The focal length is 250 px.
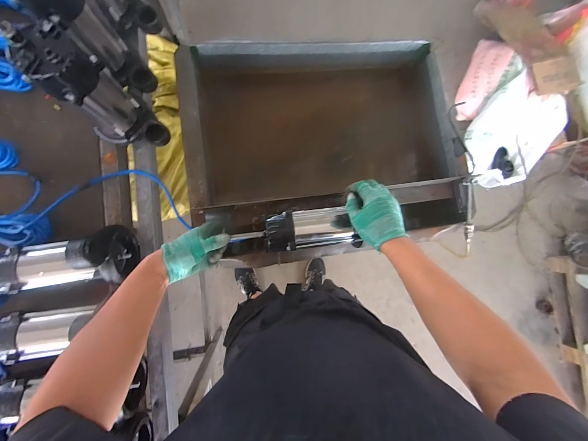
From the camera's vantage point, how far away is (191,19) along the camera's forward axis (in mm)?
1533

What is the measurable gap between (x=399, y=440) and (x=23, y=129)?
90.8cm

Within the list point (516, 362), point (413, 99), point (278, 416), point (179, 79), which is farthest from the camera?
point (413, 99)

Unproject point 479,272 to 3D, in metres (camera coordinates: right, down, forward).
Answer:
(1.217, 0.344, 1.642)

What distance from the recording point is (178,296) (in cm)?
128.2

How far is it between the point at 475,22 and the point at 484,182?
1026 millimetres

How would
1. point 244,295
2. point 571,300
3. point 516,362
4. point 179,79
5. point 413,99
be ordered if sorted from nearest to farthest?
point 516,362 → point 179,79 → point 413,99 → point 244,295 → point 571,300

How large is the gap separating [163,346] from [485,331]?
0.620 m

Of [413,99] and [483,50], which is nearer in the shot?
[413,99]

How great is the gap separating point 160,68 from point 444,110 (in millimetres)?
1199

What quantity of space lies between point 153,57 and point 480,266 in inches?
85.83

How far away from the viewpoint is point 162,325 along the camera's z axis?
0.578 metres

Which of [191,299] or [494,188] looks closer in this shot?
[191,299]

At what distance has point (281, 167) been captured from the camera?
824 mm

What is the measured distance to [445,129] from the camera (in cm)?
72.2

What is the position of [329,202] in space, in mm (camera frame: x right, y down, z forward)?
(91, -46, 641)

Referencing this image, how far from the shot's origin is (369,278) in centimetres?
144.2

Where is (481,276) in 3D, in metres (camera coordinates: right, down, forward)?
(1.227, 0.369, 1.636)

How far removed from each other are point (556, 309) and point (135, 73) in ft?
7.754

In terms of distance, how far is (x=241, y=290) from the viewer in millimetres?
1305

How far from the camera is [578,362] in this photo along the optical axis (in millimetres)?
1432

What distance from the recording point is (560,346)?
1495 mm

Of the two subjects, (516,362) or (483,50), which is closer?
(516,362)
